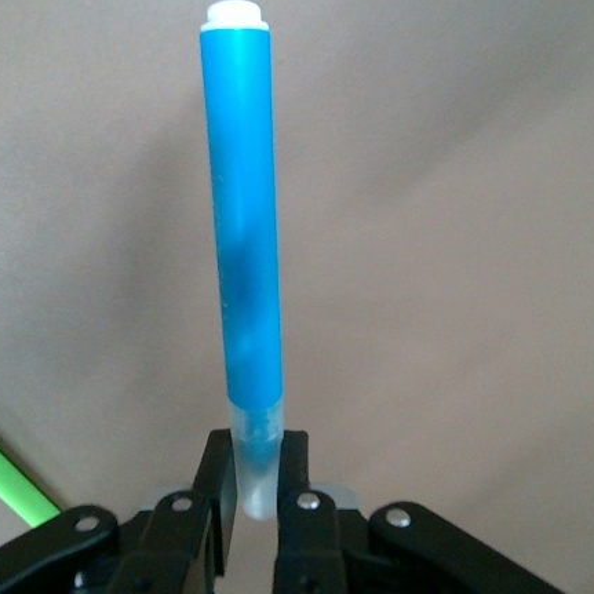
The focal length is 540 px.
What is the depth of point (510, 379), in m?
0.35
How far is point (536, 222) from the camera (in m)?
0.30
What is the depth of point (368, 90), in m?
0.26
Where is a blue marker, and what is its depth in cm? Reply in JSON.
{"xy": [236, 36], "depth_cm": 10.8}
